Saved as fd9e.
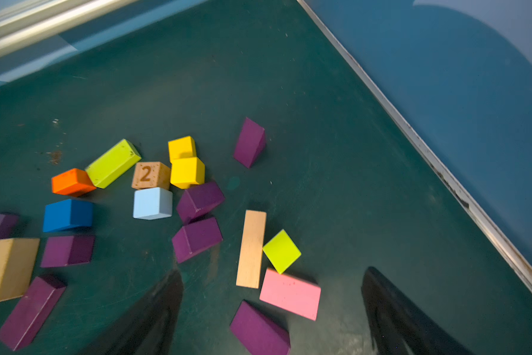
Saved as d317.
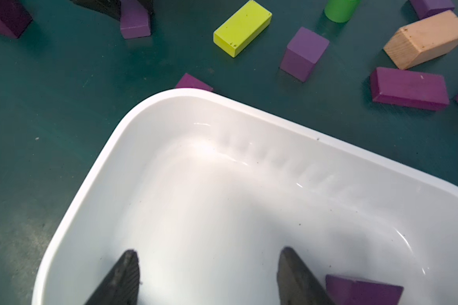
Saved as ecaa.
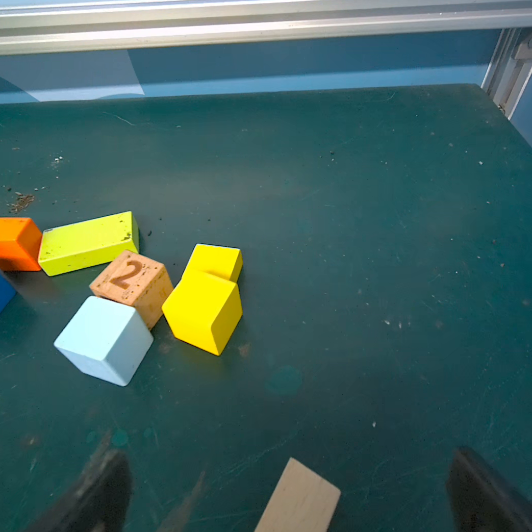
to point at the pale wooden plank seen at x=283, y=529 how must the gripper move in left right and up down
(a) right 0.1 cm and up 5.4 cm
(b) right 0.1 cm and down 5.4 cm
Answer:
(b)
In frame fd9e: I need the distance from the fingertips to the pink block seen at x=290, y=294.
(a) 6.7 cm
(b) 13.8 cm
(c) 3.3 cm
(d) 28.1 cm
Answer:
(b)
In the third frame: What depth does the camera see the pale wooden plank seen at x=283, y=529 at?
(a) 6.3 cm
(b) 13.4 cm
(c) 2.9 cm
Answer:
(b)
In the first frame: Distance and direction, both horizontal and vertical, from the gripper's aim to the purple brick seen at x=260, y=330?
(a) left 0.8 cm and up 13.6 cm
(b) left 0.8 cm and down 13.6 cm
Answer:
(b)
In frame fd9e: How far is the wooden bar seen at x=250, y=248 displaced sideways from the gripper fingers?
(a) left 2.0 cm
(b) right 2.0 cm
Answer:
(a)
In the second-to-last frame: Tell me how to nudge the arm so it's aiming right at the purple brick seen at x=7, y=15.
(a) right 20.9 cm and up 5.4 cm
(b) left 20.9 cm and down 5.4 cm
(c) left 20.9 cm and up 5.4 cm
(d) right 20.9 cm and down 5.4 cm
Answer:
(c)
